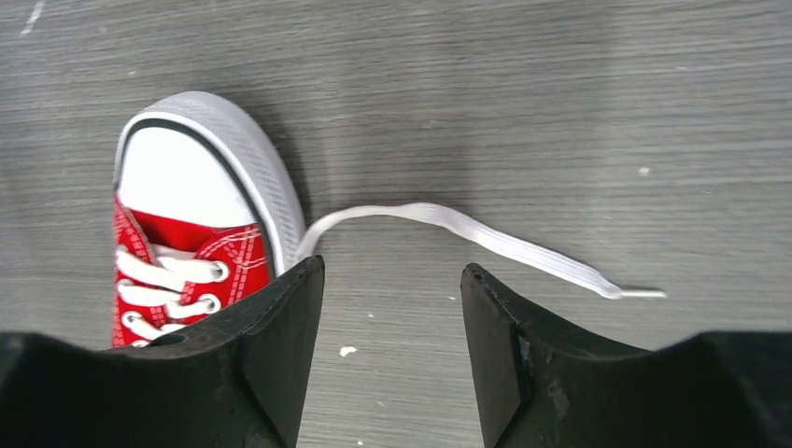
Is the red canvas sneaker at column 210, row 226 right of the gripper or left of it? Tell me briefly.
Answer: Left, no doubt.
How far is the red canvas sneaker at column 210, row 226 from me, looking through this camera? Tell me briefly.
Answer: 17.2 centimetres.
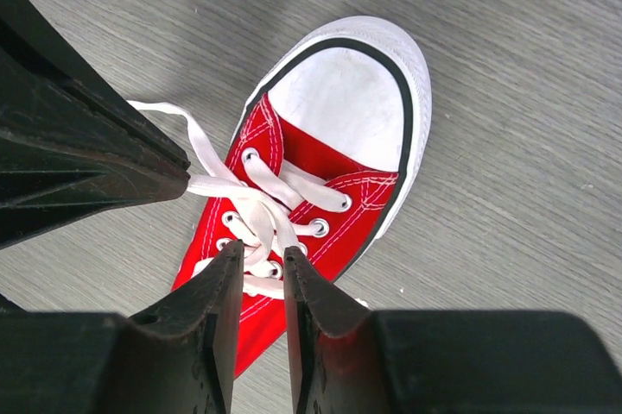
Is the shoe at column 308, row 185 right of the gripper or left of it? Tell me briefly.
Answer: Right, no doubt.
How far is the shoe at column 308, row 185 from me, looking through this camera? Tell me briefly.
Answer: 17.0 centimetres.
